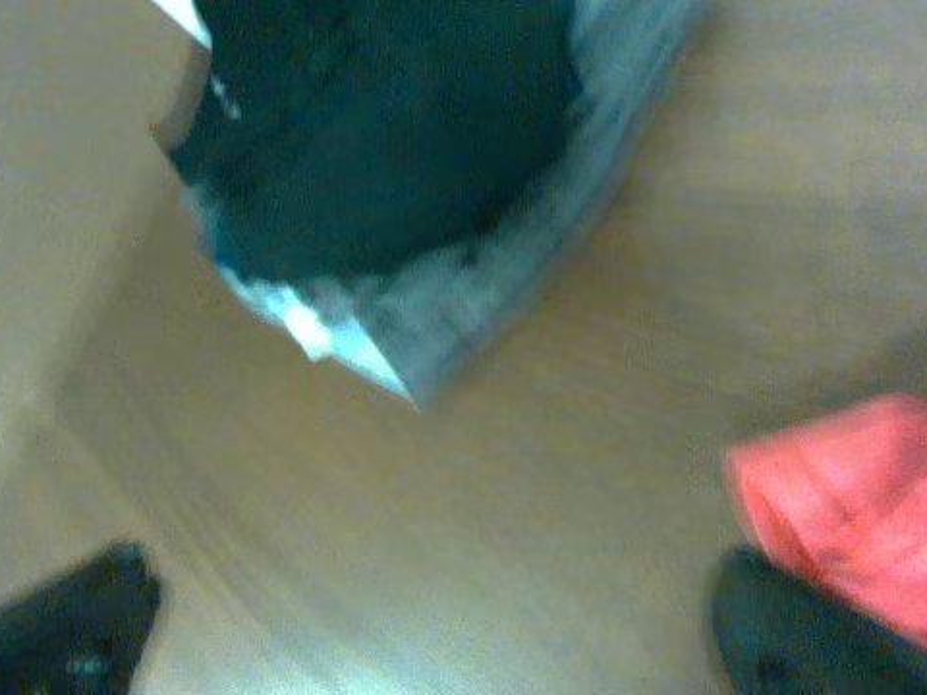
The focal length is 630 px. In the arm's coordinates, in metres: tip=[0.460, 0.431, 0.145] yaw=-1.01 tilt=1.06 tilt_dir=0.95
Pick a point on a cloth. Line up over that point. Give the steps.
Cloth: at (898, 499)
Going straight down, the gripper lands at: (699, 640)
Offset right in the image ≈ 0.066 m
Offset up in the image ≈ 0.033 m
Image right, in the arm's axes = (cos(yaw), sin(yaw)) = (cos(-1.01), sin(-1.01)) = (0.532, -0.847)
Image up, in the arm's axes = (-sin(yaw), cos(yaw)) = (0.847, 0.532)
Move = offset right × image right + offset up × image up = 0.066 × (0.532, -0.847) + 0.033 × (0.847, 0.532) = (0.063, -0.038) m
New position = tip + move = (0.460, 0.431) + (0.063, -0.038) = (0.523, 0.393) m
Length of the move = √(0.063² + (-0.038)²) = 0.074 m
Already lined up (within 0.02 m)? 0.074 ≥ 0.02, so no
